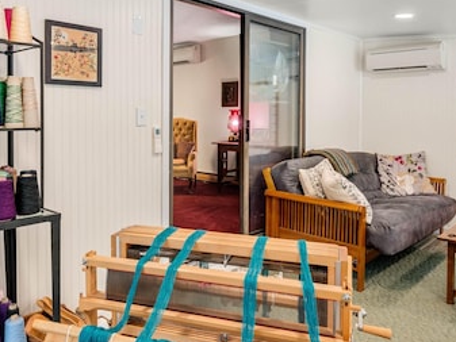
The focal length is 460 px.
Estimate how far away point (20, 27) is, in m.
1.979
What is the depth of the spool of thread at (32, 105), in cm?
200.8
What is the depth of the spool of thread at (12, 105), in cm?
197.1
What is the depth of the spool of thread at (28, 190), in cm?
192.4
